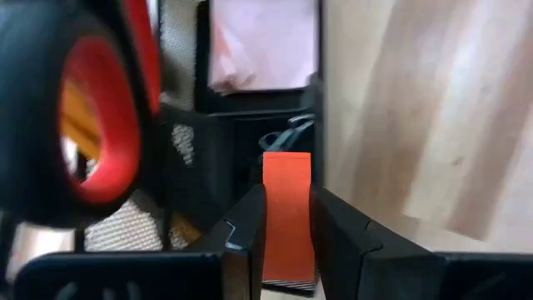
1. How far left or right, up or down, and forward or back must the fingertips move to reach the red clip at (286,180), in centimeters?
0.3 cm to the left, then 1.2 cm up, then 0.6 cm back
